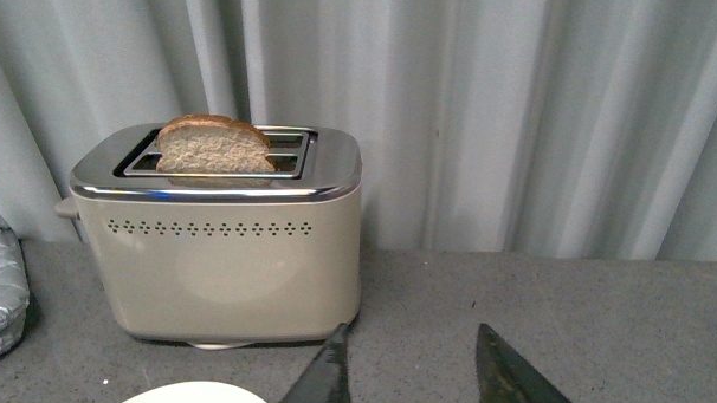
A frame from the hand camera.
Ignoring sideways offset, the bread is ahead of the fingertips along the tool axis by 30.3 cm.
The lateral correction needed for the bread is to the left.
